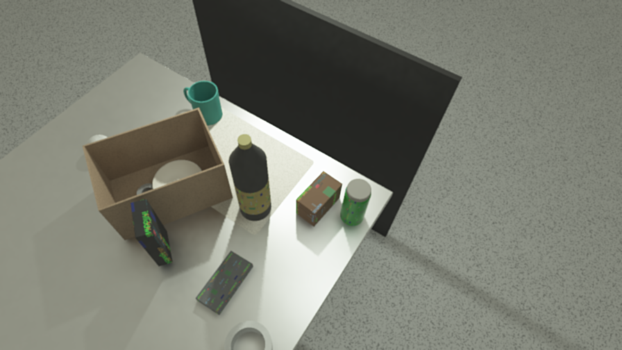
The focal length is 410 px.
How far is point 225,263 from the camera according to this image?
1.030 meters

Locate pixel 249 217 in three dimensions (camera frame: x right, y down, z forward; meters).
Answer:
(-0.165, 0.115, 1.104)

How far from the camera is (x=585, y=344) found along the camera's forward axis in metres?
1.824

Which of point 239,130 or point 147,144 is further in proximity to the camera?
point 239,130

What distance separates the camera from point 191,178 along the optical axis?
3.262 feet

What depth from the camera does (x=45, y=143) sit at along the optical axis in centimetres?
122.8

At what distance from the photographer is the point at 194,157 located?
1216 millimetres

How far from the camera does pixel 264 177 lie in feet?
3.159

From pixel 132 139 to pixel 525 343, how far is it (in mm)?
1802

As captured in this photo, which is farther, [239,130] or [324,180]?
[239,130]

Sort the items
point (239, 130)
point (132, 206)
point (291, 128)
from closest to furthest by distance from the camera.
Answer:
1. point (132, 206)
2. point (239, 130)
3. point (291, 128)

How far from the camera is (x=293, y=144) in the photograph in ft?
4.133

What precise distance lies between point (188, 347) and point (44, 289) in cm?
39.2

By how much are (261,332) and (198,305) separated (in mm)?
179

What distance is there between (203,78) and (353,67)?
1.519 meters

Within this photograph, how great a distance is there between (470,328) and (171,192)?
149.3 cm

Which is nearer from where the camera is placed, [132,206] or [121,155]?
[132,206]

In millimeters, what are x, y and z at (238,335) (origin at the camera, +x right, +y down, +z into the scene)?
(-167, 368, 946)

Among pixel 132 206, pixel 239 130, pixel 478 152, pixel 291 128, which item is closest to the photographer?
pixel 132 206

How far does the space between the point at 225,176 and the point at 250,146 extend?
20.0 cm

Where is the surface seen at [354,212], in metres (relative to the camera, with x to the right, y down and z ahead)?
(0.110, 0.094, 1.045)

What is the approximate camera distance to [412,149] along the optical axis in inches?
57.42

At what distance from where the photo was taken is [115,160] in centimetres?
110.9
